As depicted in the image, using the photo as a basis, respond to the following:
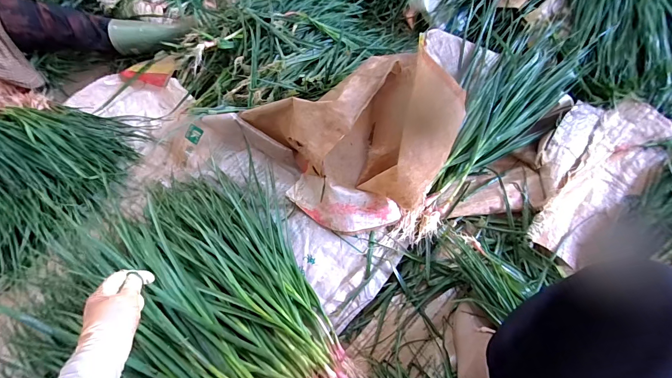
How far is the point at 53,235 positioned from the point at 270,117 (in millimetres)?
613

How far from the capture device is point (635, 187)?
2.596ft

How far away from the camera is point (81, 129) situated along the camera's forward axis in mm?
908

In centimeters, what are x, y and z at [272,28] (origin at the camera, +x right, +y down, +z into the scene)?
(-17.4, -44.0, 86.4)

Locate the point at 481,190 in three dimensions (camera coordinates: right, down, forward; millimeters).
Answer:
(361, 3, 785)

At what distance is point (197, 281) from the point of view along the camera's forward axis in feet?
1.923

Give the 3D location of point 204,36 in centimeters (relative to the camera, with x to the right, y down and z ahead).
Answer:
(-38.5, -44.6, 92.3)

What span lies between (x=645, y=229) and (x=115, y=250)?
1.237 m

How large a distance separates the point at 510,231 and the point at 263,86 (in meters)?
0.710

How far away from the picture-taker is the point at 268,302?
57.5 centimetres

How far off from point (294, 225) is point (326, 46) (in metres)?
0.546

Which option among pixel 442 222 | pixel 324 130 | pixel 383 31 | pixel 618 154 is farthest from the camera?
pixel 383 31

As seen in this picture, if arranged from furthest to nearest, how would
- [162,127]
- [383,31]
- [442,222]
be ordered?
[383,31], [162,127], [442,222]

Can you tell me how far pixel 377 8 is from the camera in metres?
1.200

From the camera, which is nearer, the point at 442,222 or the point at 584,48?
the point at 442,222

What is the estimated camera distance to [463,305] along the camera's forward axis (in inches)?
25.59

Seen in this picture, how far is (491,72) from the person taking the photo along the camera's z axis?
795 millimetres

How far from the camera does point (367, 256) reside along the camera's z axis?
690 millimetres

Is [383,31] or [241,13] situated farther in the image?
[383,31]

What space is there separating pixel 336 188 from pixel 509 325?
39.5 centimetres

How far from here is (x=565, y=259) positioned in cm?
65.5

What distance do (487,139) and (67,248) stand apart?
1.071 metres
